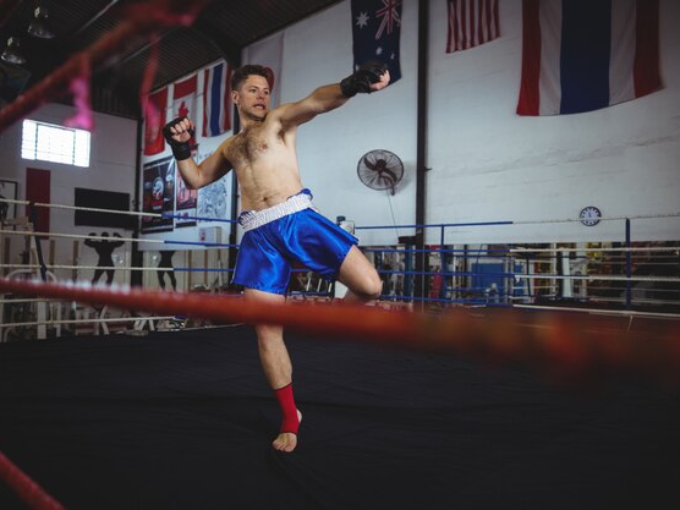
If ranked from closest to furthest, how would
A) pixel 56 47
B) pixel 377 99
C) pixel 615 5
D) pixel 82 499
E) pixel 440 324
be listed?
pixel 440 324
pixel 82 499
pixel 615 5
pixel 377 99
pixel 56 47

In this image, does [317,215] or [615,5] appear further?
[615,5]

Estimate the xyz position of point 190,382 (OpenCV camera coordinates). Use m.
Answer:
(-0.72, 0.61, 2.24)

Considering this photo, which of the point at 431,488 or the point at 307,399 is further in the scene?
the point at 307,399

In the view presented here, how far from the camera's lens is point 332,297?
4664 mm

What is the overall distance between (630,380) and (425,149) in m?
5.40

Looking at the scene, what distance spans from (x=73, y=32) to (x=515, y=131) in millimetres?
7292

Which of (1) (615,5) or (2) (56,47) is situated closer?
(1) (615,5)

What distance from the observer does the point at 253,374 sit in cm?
243

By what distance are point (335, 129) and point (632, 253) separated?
3868mm

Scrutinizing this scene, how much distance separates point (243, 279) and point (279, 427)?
1.72ft

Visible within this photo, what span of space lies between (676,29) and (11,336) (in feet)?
21.7

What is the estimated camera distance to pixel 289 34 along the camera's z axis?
6.97 metres

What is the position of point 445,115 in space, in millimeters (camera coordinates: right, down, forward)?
(1204, -1587, 5342)

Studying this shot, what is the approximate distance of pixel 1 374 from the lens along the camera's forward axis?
7.26 ft

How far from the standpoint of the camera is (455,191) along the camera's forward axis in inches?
205

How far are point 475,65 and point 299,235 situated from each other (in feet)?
14.2

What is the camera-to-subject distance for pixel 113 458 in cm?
129

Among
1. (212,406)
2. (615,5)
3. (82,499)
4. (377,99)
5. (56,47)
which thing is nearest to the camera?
(82,499)

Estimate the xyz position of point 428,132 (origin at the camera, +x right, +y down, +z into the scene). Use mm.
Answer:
(1033, -1426, 5469)

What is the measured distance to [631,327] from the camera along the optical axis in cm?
358

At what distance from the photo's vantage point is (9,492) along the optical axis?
3.54ft

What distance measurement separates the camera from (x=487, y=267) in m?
6.76
